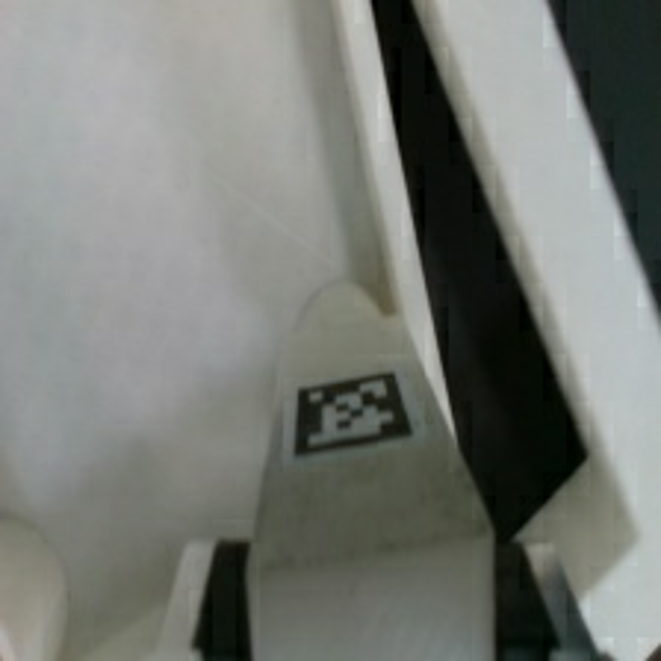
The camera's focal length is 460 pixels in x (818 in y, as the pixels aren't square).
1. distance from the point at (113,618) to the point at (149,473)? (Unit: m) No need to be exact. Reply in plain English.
roughly 0.03 metres
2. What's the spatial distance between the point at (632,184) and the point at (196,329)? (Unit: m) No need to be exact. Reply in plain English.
The distance is about 0.13 metres.
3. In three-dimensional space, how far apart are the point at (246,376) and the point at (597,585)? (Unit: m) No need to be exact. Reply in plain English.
Roughly 0.10 metres in a straight line.
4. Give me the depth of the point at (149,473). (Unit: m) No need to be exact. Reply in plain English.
0.14 metres from the camera.
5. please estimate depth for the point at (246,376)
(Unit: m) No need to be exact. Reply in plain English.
Looks like 0.14 metres.
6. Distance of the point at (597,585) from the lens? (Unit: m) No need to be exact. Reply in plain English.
It's roughly 0.12 metres from the lens.
